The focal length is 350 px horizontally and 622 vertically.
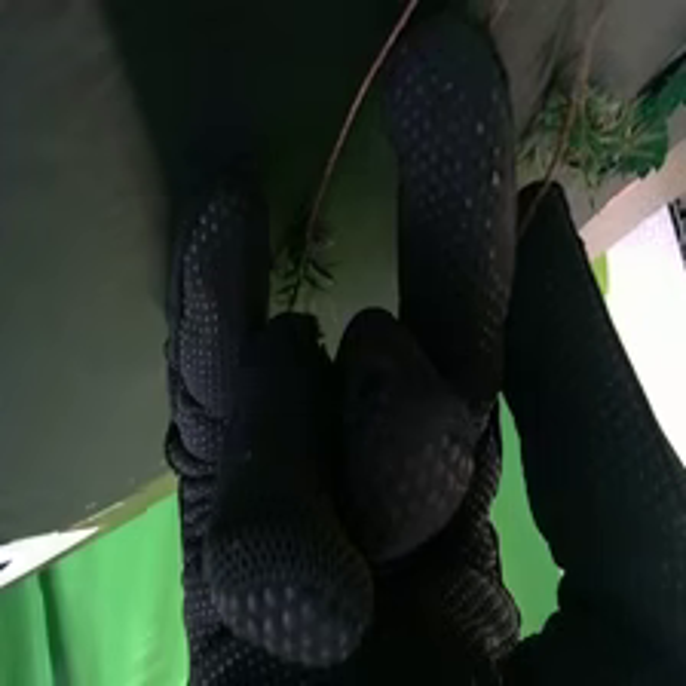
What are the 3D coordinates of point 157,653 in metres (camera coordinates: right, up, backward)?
(-0.587, -0.548, -1.067)

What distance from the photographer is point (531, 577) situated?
116.7 cm

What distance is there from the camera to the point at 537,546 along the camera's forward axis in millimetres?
1191

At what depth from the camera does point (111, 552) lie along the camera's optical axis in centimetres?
108.8

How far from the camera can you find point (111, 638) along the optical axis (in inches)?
41.37

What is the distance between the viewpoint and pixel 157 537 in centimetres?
111.9

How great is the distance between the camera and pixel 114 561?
1086 millimetres

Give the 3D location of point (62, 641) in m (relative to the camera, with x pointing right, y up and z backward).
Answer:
(-0.852, -0.509, -1.031)

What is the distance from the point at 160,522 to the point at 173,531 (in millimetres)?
43

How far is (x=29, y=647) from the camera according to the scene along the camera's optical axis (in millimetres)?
1016

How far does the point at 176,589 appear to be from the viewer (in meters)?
1.10

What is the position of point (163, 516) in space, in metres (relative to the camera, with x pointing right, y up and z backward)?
(-0.601, -0.325, -1.132)

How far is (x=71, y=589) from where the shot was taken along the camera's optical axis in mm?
1055
